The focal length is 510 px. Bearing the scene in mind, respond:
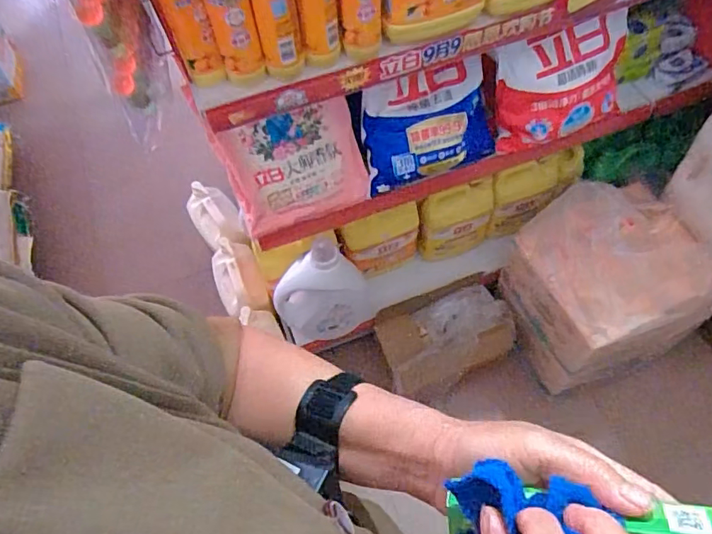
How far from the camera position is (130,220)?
180.6cm

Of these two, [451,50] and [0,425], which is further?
[451,50]

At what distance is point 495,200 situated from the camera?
1.218 m

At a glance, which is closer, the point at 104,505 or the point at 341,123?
the point at 104,505

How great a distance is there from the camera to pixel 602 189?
3.126 ft

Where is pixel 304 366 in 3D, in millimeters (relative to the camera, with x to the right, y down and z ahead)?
(-40, 77, 392)

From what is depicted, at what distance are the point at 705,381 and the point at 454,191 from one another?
32.66 inches

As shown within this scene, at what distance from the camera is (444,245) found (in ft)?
4.173

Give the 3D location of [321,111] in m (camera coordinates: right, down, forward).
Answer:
(-0.059, -0.266, 0.867)

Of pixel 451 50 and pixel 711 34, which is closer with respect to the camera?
pixel 451 50

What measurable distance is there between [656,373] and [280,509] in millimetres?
1373

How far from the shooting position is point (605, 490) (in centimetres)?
25.6

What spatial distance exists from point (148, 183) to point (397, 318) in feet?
3.544

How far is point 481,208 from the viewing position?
1180 mm

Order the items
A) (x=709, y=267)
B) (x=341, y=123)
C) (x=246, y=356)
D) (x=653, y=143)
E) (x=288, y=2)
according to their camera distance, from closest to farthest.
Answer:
1. (x=246, y=356)
2. (x=288, y=2)
3. (x=341, y=123)
4. (x=709, y=267)
5. (x=653, y=143)

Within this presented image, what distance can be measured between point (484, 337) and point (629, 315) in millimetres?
327

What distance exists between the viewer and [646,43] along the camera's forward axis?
1.010m

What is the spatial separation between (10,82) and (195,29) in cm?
149.2

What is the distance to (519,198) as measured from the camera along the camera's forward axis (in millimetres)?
1233

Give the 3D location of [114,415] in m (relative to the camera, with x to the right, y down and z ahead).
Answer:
(-0.100, 0.061, 0.209)

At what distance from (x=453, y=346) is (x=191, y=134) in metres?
1.088

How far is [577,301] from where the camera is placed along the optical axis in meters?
1.020

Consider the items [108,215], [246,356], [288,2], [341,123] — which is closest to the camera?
[246,356]
